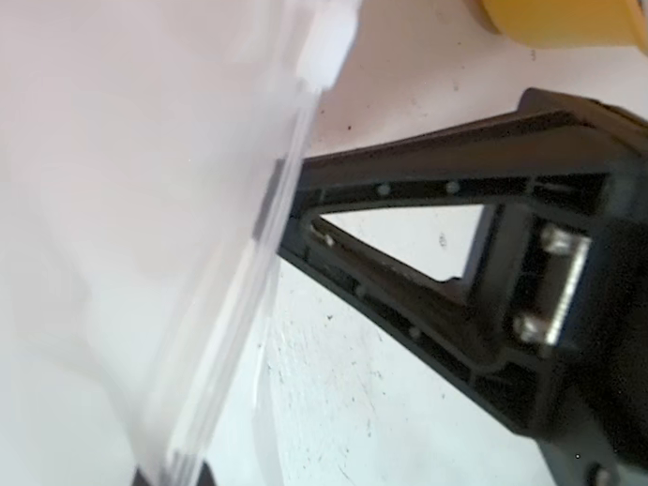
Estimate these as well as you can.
(1) Of the two, the spot at pixel x=484, y=15 and the spot at pixel x=367, y=163, which one is farther back?
Solution: spot at pixel x=484, y=15
(2) Of the two, the spot at pixel x=603, y=354 and the spot at pixel x=233, y=453, which one is farther back?
Solution: spot at pixel x=233, y=453
(3) Of the two, the spot at pixel x=595, y=37 and the spot at pixel x=354, y=255, which one is farther back?
Solution: spot at pixel x=595, y=37
(4) How much distance separates the camera from the spot at pixel x=401, y=462, in centimeters? Digits only.
Solution: 31.2
